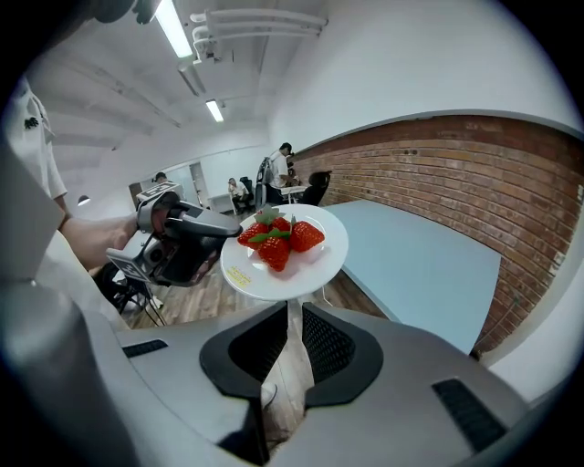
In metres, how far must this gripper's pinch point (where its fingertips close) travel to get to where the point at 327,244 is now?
0.077

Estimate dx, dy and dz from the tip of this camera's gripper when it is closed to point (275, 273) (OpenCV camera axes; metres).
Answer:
(-0.014, -0.011, 0.035)

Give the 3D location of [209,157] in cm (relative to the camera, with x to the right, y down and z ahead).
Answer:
(-283.6, -253.2, 382.4)

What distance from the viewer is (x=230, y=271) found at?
14.1 cm

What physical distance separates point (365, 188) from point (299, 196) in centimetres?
123.6

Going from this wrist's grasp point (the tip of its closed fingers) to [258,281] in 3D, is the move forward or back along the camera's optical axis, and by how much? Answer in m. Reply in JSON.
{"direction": "forward", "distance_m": 0.026}

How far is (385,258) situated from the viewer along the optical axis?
1.549ft

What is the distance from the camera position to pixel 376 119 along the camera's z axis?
0.753m

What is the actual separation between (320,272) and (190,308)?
1.692 meters

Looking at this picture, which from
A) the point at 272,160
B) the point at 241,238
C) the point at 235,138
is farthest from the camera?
the point at 235,138

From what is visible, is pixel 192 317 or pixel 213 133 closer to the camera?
pixel 192 317

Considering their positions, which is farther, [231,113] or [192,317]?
[231,113]

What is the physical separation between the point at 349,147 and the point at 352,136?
4.68 inches

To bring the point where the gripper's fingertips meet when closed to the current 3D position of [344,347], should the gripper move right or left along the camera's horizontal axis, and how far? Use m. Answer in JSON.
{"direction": "right", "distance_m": 0.033}

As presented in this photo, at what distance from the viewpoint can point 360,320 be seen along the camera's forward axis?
7.2 centimetres

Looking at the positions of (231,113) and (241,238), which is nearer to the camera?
(241,238)

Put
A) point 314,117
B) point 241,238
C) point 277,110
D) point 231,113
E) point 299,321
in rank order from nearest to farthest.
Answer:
point 241,238 < point 299,321 < point 314,117 < point 277,110 < point 231,113

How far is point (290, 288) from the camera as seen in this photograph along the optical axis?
0.123 m

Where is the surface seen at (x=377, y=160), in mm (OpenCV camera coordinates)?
(711, -624, 1005)

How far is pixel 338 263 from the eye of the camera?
0.433 ft

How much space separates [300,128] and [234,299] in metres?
2.577

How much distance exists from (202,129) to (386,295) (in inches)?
226.37

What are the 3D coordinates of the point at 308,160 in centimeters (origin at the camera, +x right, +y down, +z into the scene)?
(25.0, -129.4, 225.9)

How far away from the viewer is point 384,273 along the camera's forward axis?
409 millimetres

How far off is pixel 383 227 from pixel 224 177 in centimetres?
490.8

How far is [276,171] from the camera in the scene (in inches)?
85.07

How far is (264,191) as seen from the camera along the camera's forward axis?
2122mm
